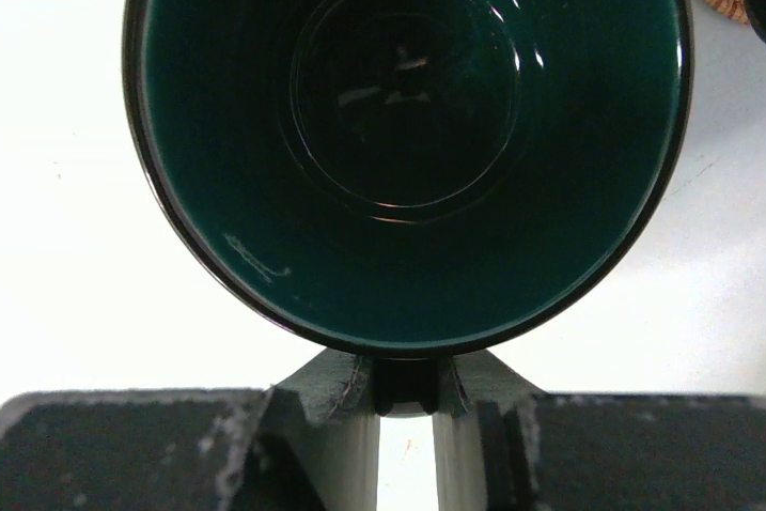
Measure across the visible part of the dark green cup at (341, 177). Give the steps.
True size: about 10.1 cm
Opposite edges: (149, 177), (668, 177)
Size in pixels = 668 - 149 = 519 px
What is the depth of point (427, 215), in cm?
15.1
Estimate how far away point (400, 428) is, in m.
0.219
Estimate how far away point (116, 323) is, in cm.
18.5
